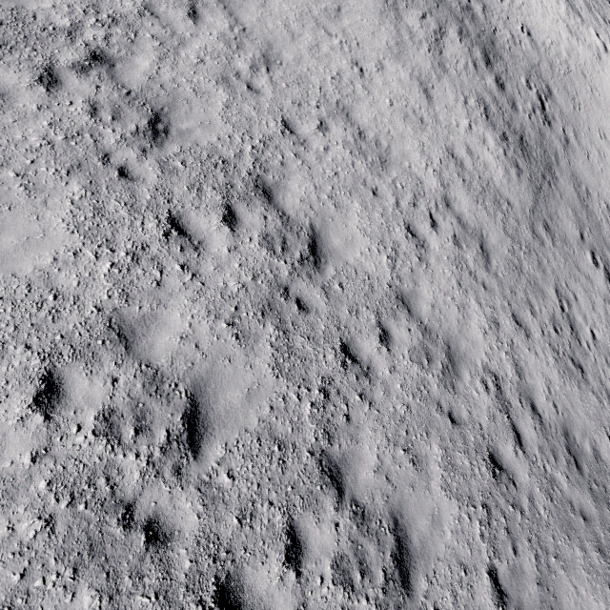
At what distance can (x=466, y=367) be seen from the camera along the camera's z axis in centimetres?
736

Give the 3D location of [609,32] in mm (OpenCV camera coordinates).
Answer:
(21763, -19447, 21797)

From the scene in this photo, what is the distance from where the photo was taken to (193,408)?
15.5ft

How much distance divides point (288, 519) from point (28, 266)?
5465 mm

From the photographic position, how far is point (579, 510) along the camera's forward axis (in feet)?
23.3

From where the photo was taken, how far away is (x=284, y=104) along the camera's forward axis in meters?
7.93

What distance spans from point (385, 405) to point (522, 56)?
18985mm

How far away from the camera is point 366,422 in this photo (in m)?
5.78

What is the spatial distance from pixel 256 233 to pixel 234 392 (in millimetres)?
3208

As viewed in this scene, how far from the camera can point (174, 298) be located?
204 inches

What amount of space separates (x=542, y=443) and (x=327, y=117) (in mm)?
10044

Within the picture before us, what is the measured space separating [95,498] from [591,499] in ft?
34.4

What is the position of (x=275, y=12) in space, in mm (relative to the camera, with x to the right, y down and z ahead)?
(-848, -8523, 8898)

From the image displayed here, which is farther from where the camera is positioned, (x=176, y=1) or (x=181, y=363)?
(x=176, y=1)

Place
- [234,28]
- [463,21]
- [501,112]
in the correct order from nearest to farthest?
1. [234,28]
2. [501,112]
3. [463,21]

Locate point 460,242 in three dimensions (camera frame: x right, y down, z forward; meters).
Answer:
(4.57, -1.83, 8.95)

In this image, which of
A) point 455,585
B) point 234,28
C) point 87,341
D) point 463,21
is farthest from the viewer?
point 463,21

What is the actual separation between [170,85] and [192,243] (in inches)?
156

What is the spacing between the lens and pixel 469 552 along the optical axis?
5.62 m

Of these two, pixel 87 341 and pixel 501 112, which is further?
pixel 501 112

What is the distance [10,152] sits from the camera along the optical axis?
5.00m

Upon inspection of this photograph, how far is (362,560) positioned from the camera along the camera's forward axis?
4867mm

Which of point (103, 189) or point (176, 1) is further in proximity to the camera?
point (176, 1)
